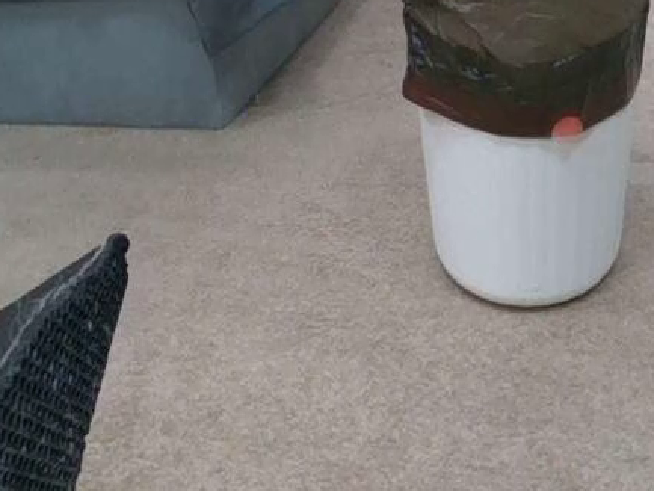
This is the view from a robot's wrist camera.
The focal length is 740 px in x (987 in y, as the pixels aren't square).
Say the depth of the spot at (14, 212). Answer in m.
Around 0.918 metres
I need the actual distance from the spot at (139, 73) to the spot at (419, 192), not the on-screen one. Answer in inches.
Around 18.2 inches
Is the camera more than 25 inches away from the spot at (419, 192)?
Yep
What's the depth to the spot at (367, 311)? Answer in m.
Around 0.714 metres
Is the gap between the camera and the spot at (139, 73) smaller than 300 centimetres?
Yep
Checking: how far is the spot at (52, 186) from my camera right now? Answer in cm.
Around 98.0 centimetres
